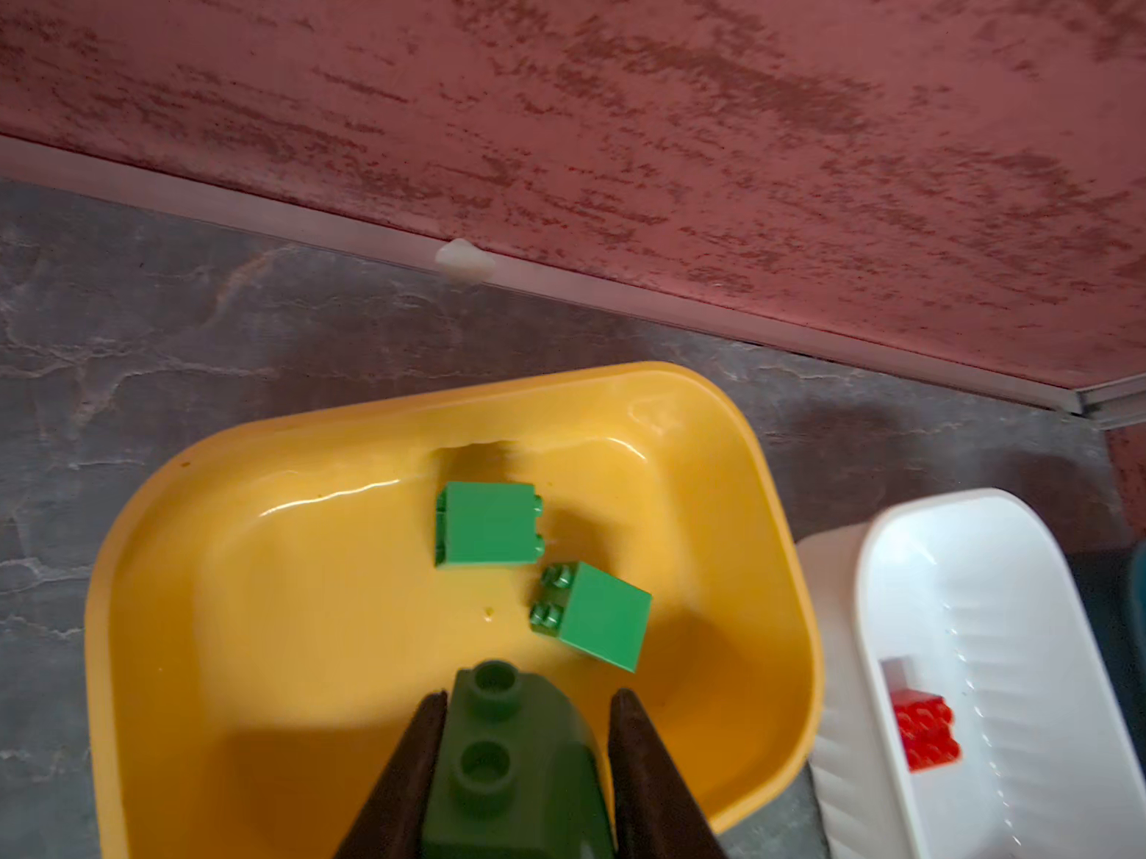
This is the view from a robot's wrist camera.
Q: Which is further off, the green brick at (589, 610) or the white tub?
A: The white tub
